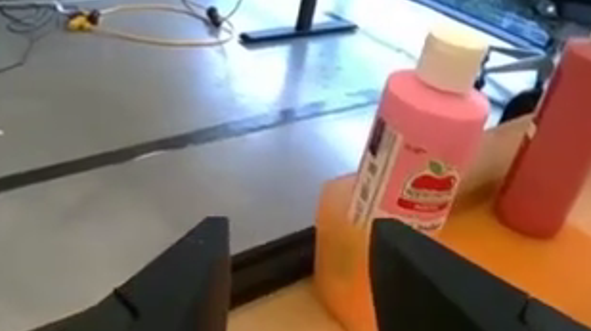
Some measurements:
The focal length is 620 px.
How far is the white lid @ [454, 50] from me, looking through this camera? 272 mm
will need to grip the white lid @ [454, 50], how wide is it 27 mm
